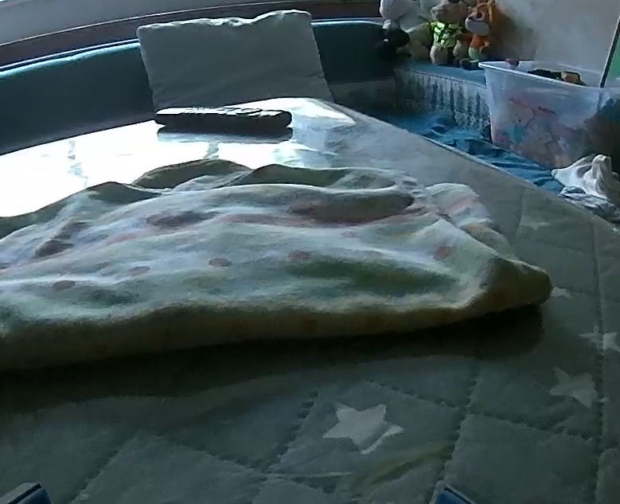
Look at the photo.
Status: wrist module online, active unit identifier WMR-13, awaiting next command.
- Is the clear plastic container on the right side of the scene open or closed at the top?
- Open
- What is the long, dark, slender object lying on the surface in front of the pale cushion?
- Remote
- Between the quilted table at x=521, y=432 and the spot at x=211, y=273, which is at greater depth?
- the spot at x=211, y=273
- distance from the spot at x=211, y=273 to the quilted table at x=521, y=432?
- 14.5 cm
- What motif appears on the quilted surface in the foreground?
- The quilted surface is marked with pale stars.
- What is the direct line distance between pixel x=553, y=155 and pixel x=90, y=20?
- 204.1 cm
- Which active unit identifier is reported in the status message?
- WMR-13
